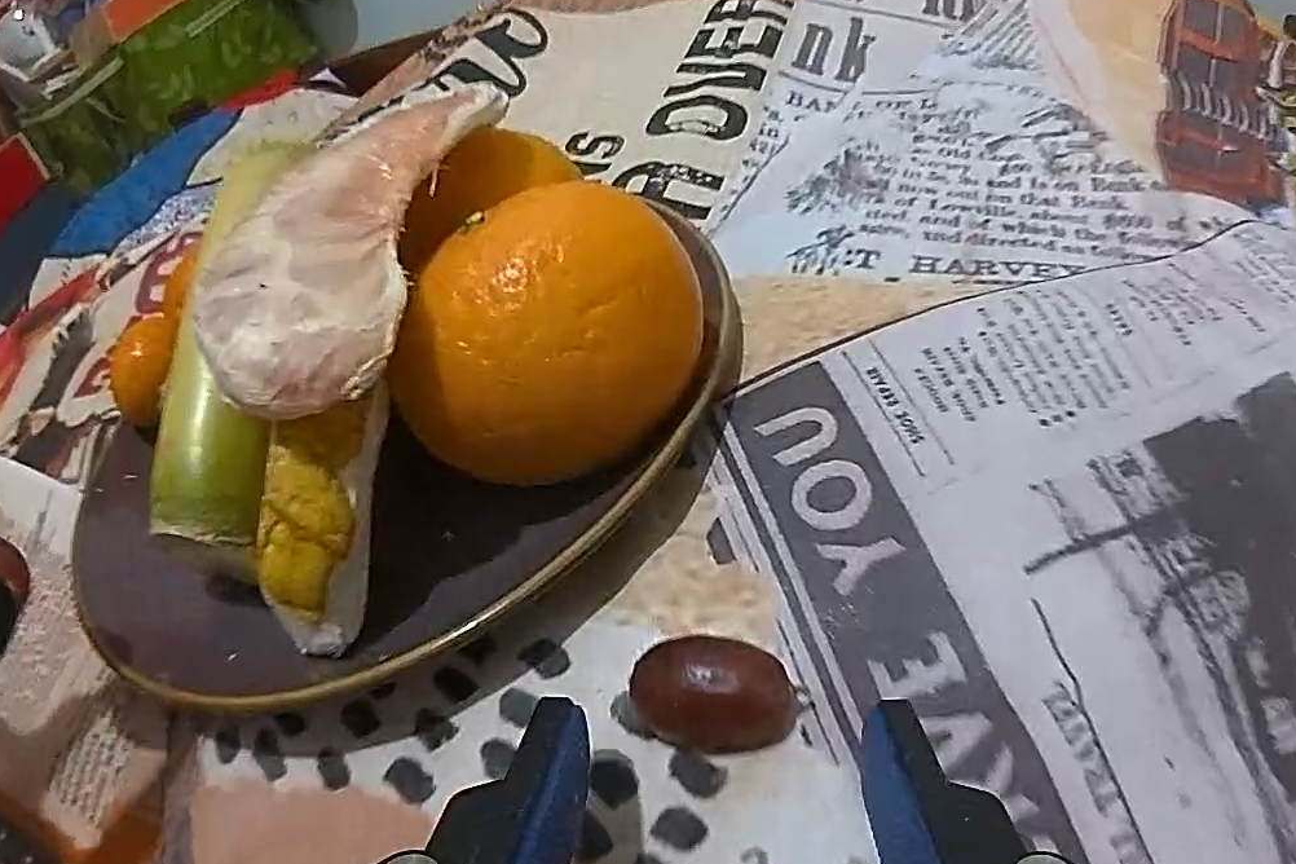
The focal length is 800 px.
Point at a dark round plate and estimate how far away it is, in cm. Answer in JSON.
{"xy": [464, 551], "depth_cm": 16.5}
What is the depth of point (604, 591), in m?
0.15
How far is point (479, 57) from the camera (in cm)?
34.0
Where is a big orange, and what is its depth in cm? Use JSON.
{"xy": [550, 329], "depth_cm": 13.7}
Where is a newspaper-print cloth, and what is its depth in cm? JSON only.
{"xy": [1132, 435], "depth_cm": 15.9}
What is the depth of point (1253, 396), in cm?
16.1
